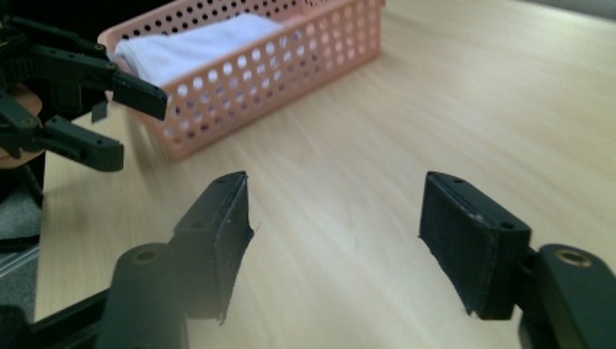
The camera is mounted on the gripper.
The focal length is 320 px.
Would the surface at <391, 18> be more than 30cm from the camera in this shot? yes
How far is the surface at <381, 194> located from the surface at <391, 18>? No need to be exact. ~31cm
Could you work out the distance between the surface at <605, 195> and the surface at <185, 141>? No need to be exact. ~36cm
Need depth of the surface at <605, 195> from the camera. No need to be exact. ~22cm
